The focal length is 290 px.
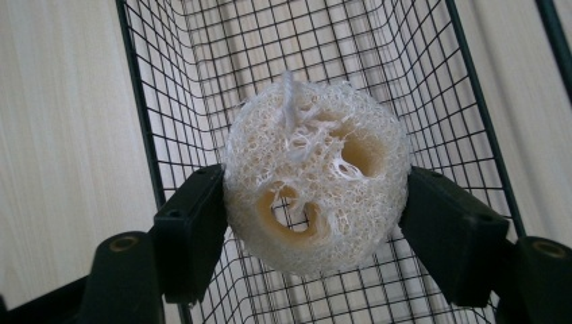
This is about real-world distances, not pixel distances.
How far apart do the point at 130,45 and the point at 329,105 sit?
106 mm

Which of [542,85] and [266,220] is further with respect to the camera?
[542,85]

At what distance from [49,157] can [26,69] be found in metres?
0.073

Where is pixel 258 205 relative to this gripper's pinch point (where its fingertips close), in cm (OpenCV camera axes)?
(-1.7, 0.6, -2.6)

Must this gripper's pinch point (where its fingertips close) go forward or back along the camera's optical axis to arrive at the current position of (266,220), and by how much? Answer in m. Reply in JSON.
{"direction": "back", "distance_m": 0.025}

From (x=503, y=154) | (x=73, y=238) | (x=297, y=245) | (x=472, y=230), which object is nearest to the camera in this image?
(x=472, y=230)

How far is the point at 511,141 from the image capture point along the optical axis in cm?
19.3

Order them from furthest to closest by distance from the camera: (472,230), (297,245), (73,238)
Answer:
(73,238)
(297,245)
(472,230)

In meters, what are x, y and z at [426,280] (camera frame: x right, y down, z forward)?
(0.093, 0.078, 0.192)

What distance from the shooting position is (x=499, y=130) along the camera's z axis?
194mm

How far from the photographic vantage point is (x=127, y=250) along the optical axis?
0.204 feet

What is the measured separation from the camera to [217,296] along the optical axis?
0.675 feet

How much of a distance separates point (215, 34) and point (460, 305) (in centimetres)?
21.7

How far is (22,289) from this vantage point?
21.8 centimetres

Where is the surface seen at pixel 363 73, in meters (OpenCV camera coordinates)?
(0.054, -0.061, 0.204)

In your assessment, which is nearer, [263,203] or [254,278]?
[263,203]

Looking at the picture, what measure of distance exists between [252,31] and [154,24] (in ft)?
0.251

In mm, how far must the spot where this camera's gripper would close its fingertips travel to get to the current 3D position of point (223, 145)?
114

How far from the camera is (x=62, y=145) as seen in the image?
223 millimetres

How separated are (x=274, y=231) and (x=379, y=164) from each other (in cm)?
3.7

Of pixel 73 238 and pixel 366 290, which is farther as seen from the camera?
pixel 73 238

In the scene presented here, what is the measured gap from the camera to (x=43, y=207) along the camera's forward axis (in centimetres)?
22.1

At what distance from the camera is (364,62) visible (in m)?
0.205

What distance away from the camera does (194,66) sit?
21.7 cm

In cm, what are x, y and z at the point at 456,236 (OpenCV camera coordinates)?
(4.1, 1.8, 6.9)

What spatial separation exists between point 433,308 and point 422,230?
14.5cm

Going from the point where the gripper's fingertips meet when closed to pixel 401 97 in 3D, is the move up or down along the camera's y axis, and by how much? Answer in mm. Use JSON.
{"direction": "up", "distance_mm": 50}
